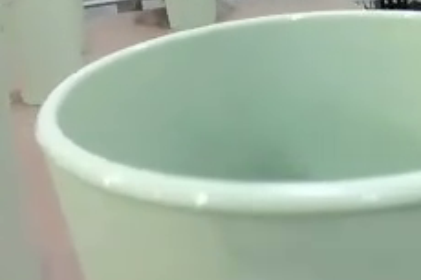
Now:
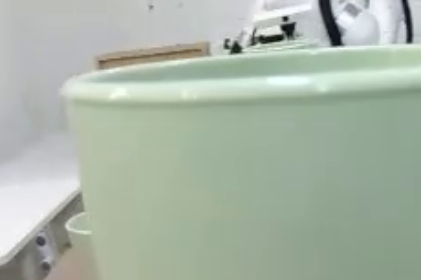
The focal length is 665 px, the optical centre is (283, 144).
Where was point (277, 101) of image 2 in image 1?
moved
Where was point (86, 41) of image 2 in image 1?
out of view
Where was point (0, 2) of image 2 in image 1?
out of view
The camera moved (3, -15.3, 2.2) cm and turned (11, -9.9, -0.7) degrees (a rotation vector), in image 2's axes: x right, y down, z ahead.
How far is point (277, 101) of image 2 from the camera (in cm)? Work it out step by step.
Match in image 1: it moved, so can't triangulate
Estimated depth ≈ 7.1 cm
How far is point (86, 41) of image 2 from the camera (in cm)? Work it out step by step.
Match in image 1: out of view, so can't triangulate
Estimated depth ≈ 364.4 cm
